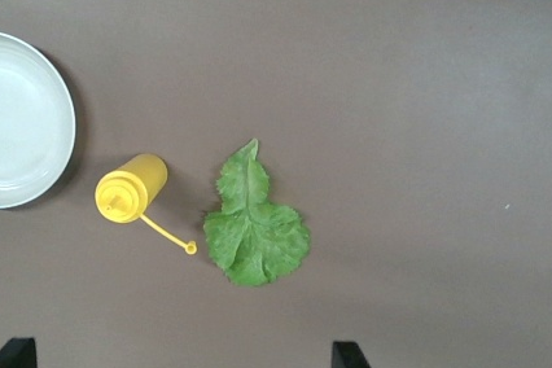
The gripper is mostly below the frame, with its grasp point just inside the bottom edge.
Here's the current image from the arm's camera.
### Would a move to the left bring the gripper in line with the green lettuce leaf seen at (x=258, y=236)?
No.

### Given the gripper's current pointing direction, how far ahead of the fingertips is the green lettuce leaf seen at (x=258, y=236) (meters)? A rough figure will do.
0.41

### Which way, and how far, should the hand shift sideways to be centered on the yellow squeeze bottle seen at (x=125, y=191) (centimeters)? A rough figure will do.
left by 7

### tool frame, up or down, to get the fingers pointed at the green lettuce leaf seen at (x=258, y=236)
down

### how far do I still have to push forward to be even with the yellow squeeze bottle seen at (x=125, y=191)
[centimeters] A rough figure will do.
27

